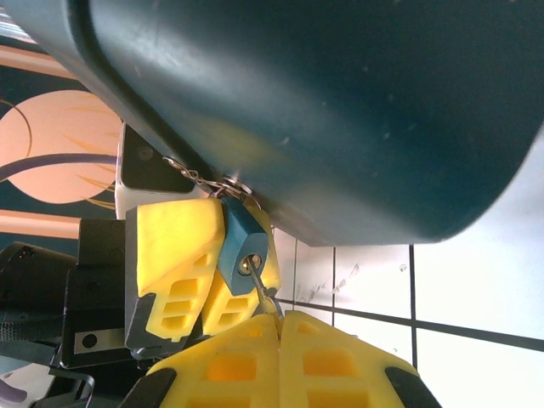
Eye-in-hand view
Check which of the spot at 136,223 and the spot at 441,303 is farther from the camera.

spot at 441,303

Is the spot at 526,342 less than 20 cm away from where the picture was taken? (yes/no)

Yes

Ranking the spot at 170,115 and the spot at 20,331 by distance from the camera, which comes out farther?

spot at 20,331

